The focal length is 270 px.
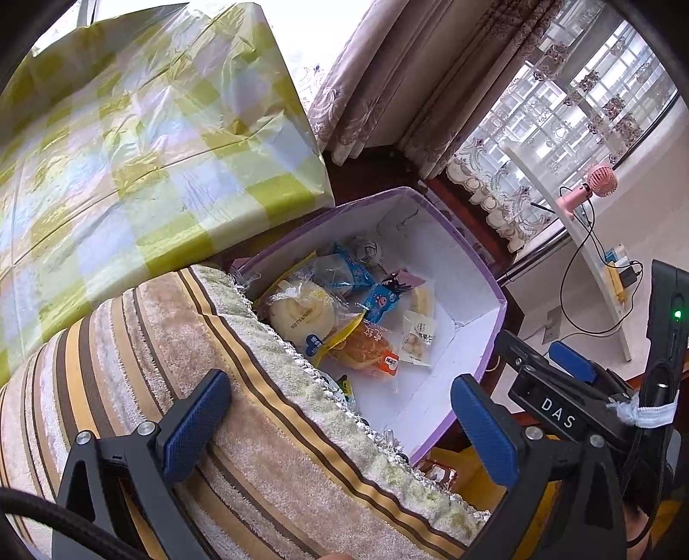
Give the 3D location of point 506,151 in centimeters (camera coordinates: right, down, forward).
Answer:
(37.2, -32.4, 44.4)

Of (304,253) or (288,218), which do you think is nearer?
(288,218)

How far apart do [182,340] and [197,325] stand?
0.013 metres

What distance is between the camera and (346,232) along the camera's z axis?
0.368 m

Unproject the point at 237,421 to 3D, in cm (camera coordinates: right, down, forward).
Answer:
(-4.3, 5.3, 9.7)

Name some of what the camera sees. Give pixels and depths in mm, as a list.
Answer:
- striped cushion (172,335): 111 mm

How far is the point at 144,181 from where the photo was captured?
189mm

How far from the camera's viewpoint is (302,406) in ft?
0.392

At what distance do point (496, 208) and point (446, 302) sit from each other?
1.305m

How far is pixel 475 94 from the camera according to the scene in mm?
911

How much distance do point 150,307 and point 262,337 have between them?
0.224ft

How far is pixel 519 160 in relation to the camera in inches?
17.01

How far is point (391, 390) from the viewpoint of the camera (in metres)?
0.342

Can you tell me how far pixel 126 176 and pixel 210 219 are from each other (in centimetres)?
12.0

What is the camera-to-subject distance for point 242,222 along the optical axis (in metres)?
0.213

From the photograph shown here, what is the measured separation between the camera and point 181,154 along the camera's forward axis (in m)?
0.218

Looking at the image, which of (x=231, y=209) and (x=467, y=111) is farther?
(x=467, y=111)

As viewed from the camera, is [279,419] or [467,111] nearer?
[279,419]
